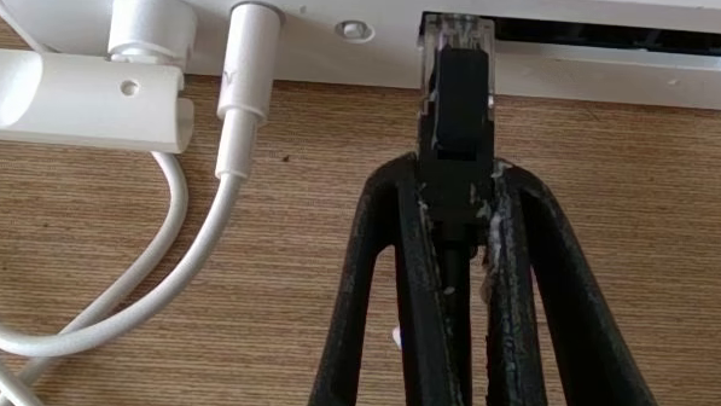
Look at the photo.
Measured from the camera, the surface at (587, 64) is 14.0 cm away.
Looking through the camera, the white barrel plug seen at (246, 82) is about 12.5 cm away.
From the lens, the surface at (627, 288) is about 14.1 cm away.
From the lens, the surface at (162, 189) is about 14.4 cm away.
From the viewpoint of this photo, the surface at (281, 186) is 14.4 cm away.
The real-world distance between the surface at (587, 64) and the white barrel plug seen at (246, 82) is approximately 6.0 cm.
